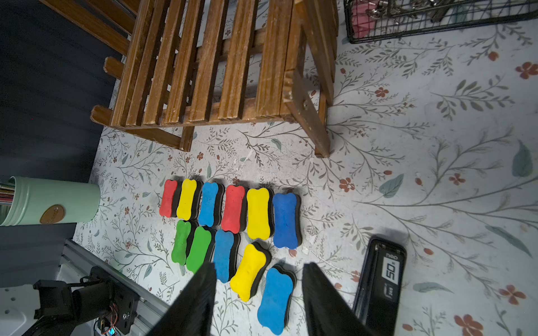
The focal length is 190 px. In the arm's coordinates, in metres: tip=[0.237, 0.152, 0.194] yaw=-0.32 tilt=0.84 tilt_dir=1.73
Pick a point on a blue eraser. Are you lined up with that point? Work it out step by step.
Blue eraser: at (286, 202)
Spot straight below the gripper: (325, 239)
Gap right in the picture ≈ -0.046 m
Gap up in the picture ≈ 0.047 m
Picture right, in the arm's axes = (cos(yaw), sin(yaw)) = (cos(-0.32), sin(-0.32)) = (0.949, -0.315)
Picture up, in the arm's axes = (-sin(yaw), cos(yaw)) = (0.315, 0.949)
Move = gap right × picture right + gap up × picture up = -0.046 × (0.949, -0.315) + 0.047 × (0.315, 0.949) = (-0.029, 0.059) m
Goal = tip + move = (0.237, 0.152) + (-0.029, 0.059) = (0.208, 0.211) m
Distance to move = √((-0.029)² + 0.059²) = 0.066 m
Lined up (within 0.02 m)? 0.066 ≥ 0.02, so no
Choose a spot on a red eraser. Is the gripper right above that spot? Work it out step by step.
Red eraser: at (167, 211)
Spot straight below the gripper: (325, 239)
Gap right in the picture ≈ -0.302 m
Gap up in the picture ≈ 0.037 m
Picture right, in the arm's axes = (cos(yaw), sin(yaw)) = (cos(-0.32), sin(-0.32)) = (0.949, -0.315)
Picture up, in the arm's axes = (-sin(yaw), cos(yaw)) = (0.315, 0.949)
Move = gap right × picture right + gap up × picture up = -0.302 × (0.949, -0.315) + 0.037 × (0.315, 0.949) = (-0.275, 0.130) m
Goal = tip + move = (0.237, 0.152) + (-0.275, 0.130) = (-0.038, 0.282) m
Distance to move = √((-0.275)² + 0.130²) = 0.304 m
Lined up (within 0.02 m)? 0.304 ≥ 0.02, so no
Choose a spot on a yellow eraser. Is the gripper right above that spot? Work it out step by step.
Yellow eraser: at (258, 196)
Spot straight below the gripper: (325, 239)
Gap right in the picture ≈ -0.092 m
Gap up in the picture ≈ 0.056 m
Picture right, in the arm's axes = (cos(yaw), sin(yaw)) = (cos(-0.32), sin(-0.32)) = (0.949, -0.315)
Picture up, in the arm's axes = (-sin(yaw), cos(yaw)) = (0.315, 0.949)
Move = gap right × picture right + gap up × picture up = -0.092 × (0.949, -0.315) + 0.056 × (0.315, 0.949) = (-0.070, 0.082) m
Goal = tip + move = (0.237, 0.152) + (-0.070, 0.082) = (0.167, 0.234) m
Distance to move = √((-0.070)² + 0.082²) = 0.108 m
Lined up (within 0.02 m)? 0.108 ≥ 0.02, so no
